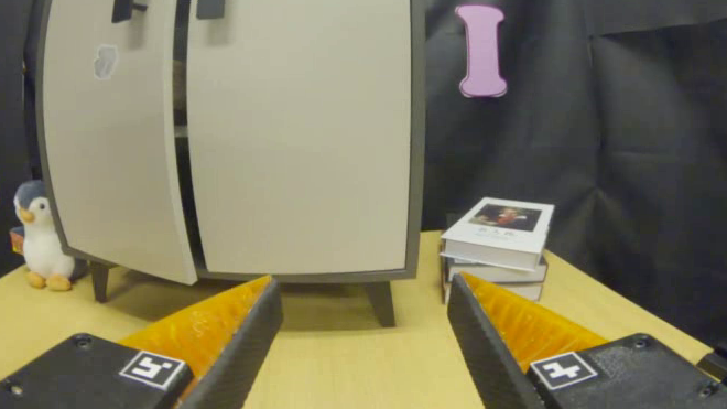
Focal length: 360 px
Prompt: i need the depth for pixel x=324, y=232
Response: Approx. 39.7 cm.

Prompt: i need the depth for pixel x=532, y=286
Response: Approx. 51.4 cm.

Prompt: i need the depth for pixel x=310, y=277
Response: Approx. 41.6 cm.

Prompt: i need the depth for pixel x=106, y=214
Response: Approx. 30.9 cm.

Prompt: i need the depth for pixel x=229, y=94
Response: Approx. 32.6 cm.

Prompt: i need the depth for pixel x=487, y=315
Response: Approx. 11.7 cm.

